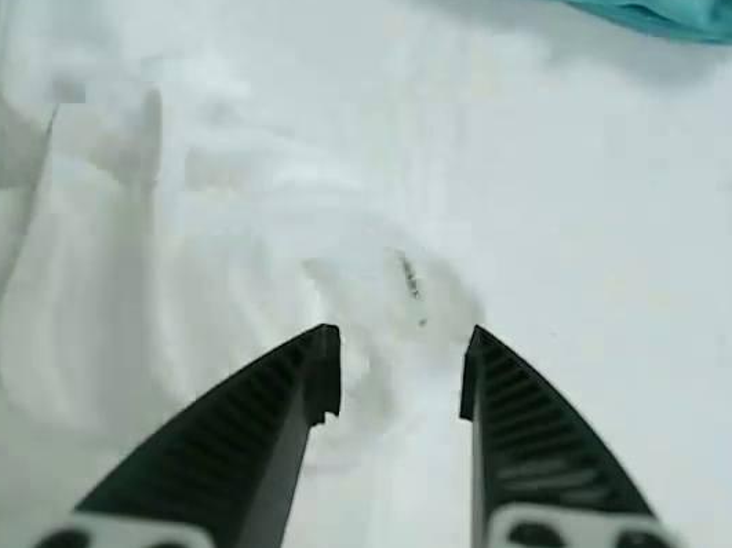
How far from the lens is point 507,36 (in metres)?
0.228

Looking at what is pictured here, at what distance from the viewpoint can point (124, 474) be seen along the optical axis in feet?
0.299

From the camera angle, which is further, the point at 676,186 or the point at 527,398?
the point at 676,186

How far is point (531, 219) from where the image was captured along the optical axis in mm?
232

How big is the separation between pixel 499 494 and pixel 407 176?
0.495ft

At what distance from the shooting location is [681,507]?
248 millimetres

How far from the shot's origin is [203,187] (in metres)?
0.210

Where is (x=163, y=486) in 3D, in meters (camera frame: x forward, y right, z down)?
(0.089, -0.029, 0.030)

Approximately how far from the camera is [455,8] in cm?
22.3

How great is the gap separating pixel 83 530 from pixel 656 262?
22.3 centimetres

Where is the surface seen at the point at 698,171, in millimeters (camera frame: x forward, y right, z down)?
(244, 128, -40)

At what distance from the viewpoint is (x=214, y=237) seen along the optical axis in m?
0.212

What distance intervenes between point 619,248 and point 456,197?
0.219ft

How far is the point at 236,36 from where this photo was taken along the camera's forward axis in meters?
0.210

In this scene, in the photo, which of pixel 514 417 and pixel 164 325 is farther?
pixel 164 325

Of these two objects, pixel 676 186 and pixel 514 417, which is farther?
pixel 676 186

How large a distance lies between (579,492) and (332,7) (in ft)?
0.598

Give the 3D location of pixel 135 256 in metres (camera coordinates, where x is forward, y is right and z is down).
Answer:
(0.207, -0.077, -0.006)

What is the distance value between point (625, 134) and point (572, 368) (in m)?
0.091

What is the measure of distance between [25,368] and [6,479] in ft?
0.120

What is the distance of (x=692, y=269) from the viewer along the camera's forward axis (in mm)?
245
